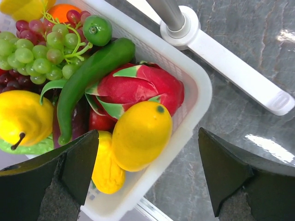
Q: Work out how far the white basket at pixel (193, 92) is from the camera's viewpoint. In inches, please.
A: Around 8.1 inches
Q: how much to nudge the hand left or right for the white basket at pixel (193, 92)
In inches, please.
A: 2.0 inches to the right
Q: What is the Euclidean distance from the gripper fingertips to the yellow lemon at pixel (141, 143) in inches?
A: Around 0.6 inches
